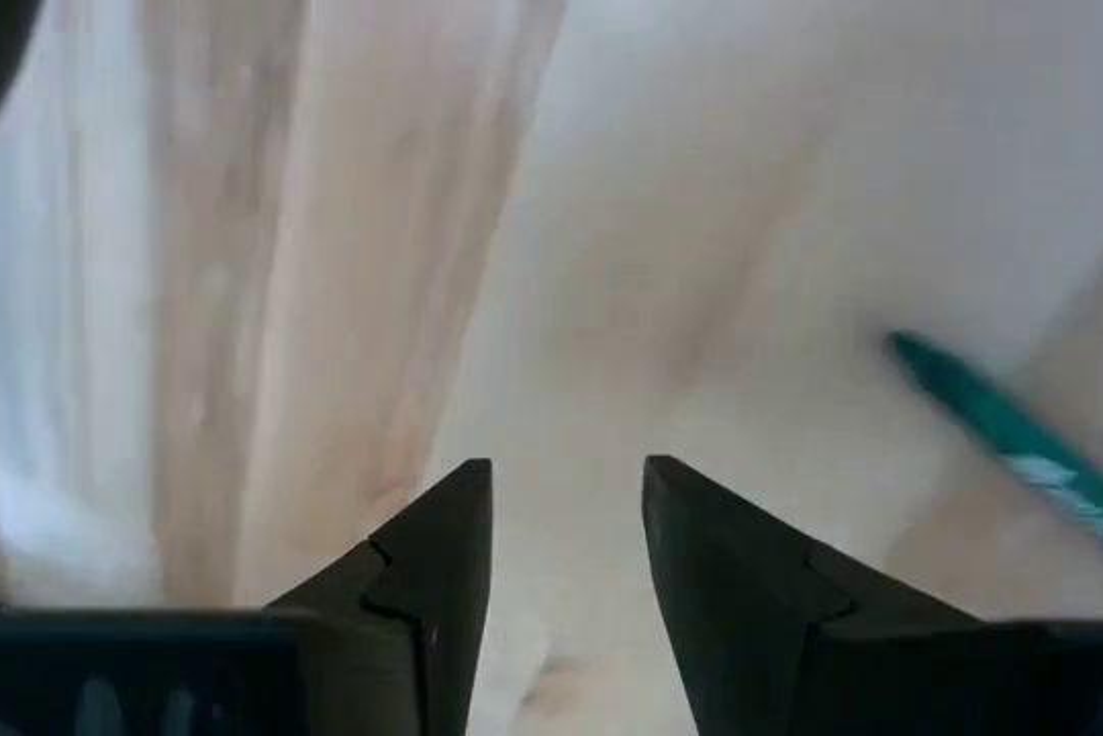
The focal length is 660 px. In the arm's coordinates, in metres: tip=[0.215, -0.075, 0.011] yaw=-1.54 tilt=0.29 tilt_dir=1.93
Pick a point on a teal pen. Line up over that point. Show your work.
Teal pen: at (1028, 461)
Where the gripper would land: (599, 413)
Offset right in the picture ≈ 0.073 m
Offset up in the picture ≈ 0.004 m
Picture right, in the arm's axes = (cos(yaw), sin(yaw)) = (cos(-1.54), sin(-1.54)) = (0.031, -1.000)
Picture up, in the arm's axes = (-sin(yaw), cos(yaw)) = (1.000, 0.031)
Move = offset right × picture right + offset up × picture up = 0.073 × (0.031, -1.000) + 0.004 × (1.000, 0.031) = (0.006, -0.073) m
New position = tip + move = (0.215, -0.075) + (0.006, -0.073) = (0.221, -0.148) m
Length of the move = √(0.006² + (-0.073)²) = 0.073 m
Lined up before the move (within 0.02 m)? 0.073 ≥ 0.02, so no
